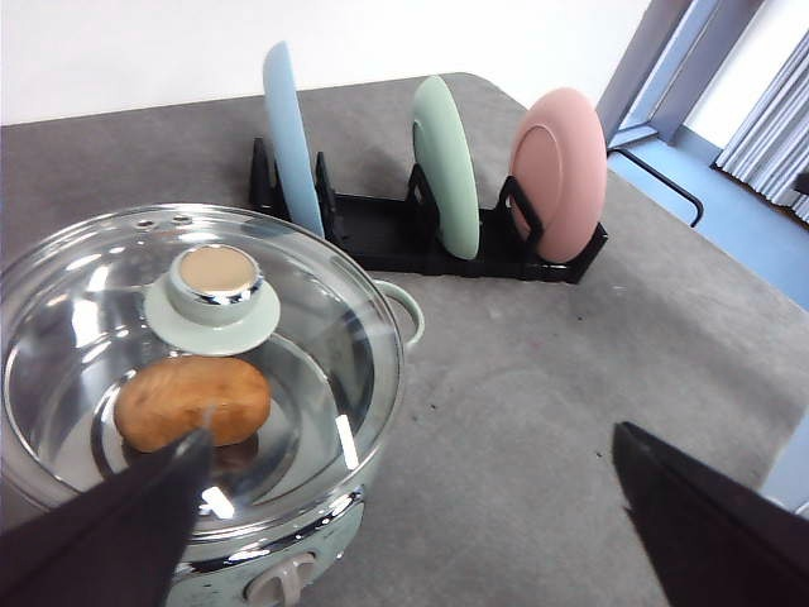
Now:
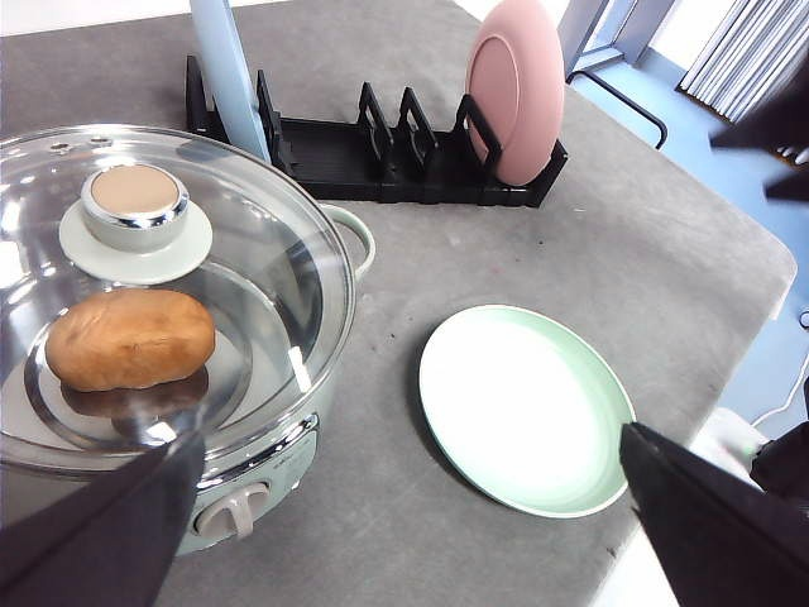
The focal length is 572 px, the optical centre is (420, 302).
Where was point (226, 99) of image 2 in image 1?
[289, 177]
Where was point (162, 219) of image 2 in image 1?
[238, 297]
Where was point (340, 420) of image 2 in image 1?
[381, 491]
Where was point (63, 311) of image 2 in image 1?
[131, 373]
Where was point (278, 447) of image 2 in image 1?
[325, 520]
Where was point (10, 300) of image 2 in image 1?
[84, 359]
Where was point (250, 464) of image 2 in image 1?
[298, 536]
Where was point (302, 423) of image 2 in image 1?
[351, 495]
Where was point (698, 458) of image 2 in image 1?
moved
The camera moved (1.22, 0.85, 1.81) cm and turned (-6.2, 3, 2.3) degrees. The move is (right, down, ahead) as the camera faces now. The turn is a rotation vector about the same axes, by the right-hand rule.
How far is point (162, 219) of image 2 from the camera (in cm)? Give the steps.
In image 1: (238, 297)
Lens distortion: small
With the camera's turn undone = (238, 297) rotated by (6.2, -3, -2.3) degrees = (202, 242)
Parallax in x = 202 - 162 = 40 px
Pixels from centre = 202 - 420 = -218 px
Depth = (focal length * move right - pixels from centre * move ahead) / parallax = (572 * 1.22 - (-218) * 1.81) / 40 = (697.84 - (-394.58)) / 40 = 1092.42 / 40 = 27.3 cm
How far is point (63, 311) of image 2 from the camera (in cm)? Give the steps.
In image 1: (131, 373)
Lens distortion: small
With the camera's turn undone = (131, 373) rotated by (6.2, -3, -2.3) degrees = (97, 324)
Parallax in x = 97 - 63 = 34 px
Pixels from centre = 97 - 420 = -323 px
Depth = (focal length * move right - pixels from centre * move ahead) / parallax = (572 * 1.22 - (-323) * 1.81) / 34 = (697.84 - (-584.63)) / 34 = 1282.47 / 34 = 37.7 cm
